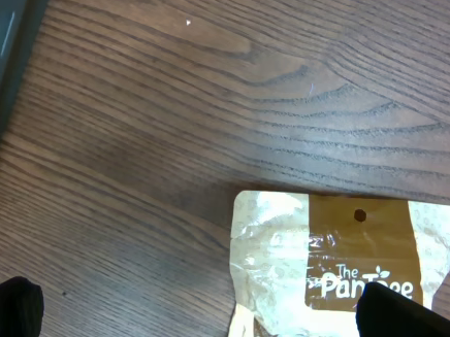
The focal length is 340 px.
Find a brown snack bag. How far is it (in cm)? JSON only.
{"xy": [319, 244], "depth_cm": 18.8}
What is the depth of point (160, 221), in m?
0.240
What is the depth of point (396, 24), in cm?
21.3
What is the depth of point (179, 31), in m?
0.225
